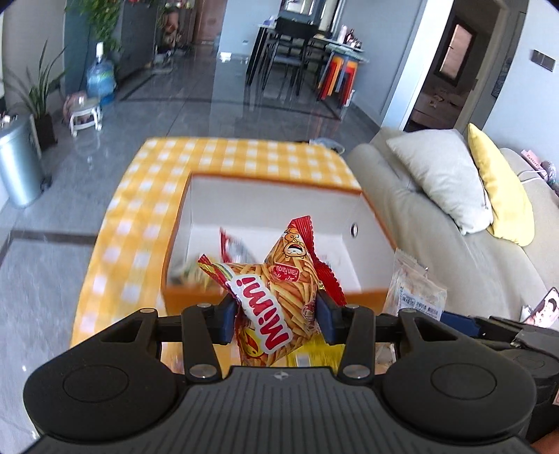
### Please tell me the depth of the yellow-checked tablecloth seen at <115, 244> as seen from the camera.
37.7 centimetres

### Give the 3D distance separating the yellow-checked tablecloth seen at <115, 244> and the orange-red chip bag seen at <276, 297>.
37.3 centimetres

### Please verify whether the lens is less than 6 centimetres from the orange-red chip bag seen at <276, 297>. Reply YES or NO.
NO

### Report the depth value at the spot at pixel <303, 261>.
14.8 centimetres

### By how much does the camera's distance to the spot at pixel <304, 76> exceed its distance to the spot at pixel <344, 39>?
89.7 centimetres

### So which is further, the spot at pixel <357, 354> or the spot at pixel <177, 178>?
The spot at pixel <177, 178>

